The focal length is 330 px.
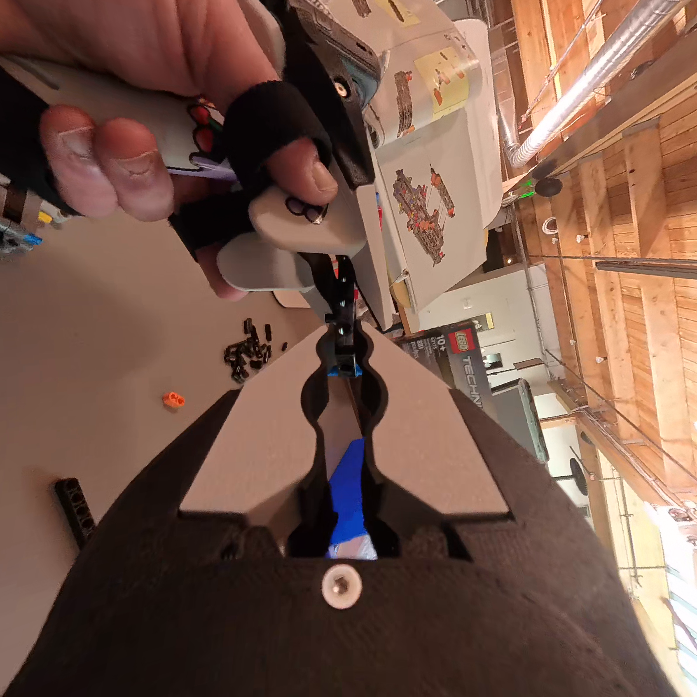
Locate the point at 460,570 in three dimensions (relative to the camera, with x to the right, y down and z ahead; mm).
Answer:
(17, 34, 50)

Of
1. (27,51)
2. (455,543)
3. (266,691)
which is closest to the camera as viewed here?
(266,691)

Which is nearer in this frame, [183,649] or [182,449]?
[183,649]

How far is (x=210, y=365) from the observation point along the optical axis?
1.044 feet

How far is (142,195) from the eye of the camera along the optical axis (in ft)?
0.408

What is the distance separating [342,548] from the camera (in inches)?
15.30

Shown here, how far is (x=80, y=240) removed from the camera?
9.04 inches

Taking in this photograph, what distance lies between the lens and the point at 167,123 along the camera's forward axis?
125 mm

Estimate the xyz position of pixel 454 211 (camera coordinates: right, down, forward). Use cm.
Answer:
(16.5, -21.4, 53.0)

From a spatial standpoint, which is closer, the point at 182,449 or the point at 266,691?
the point at 266,691

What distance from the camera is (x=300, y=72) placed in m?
0.139

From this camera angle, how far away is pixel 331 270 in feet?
0.614

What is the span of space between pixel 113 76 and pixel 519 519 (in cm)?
17.4

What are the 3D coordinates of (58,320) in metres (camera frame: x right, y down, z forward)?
(-0.179, -0.016, 0.203)

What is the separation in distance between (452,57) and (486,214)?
0.230 metres

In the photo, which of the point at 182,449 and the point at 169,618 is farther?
the point at 182,449

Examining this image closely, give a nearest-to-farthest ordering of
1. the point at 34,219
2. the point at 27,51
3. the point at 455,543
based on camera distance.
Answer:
the point at 455,543
the point at 27,51
the point at 34,219

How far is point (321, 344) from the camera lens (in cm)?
11.5

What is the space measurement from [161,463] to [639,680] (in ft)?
0.284

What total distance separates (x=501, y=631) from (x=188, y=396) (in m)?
0.287

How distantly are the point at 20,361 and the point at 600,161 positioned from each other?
6.484m

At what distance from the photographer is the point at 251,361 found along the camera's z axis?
37.7 cm

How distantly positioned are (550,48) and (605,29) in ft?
4.780
